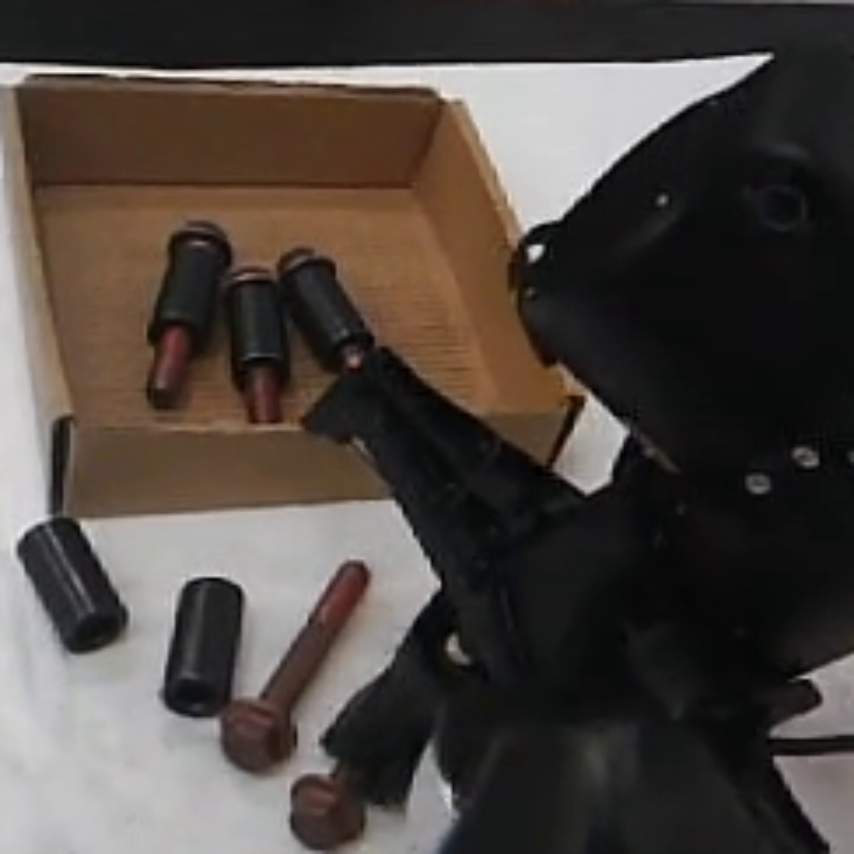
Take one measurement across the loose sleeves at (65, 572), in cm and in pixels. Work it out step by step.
Physical size ≈ 3.7 cm
Opposite edges: (40, 522), (101, 644)
Size in the image = √((101 - 40)² + (644 - 522)²) = 136 px
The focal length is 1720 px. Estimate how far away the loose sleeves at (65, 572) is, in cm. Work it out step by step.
Depth = focal length × physical size / size in the image = 1720 × 3.7 / 136 = 46.8 cm
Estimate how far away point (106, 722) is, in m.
0.436
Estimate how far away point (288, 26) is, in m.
0.687
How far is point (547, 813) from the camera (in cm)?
10.0
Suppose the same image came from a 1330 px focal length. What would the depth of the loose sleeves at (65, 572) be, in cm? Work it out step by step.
Depth = focal length × physical size / size in the image = 1330 × 3.7 / 136 = 36.2 cm
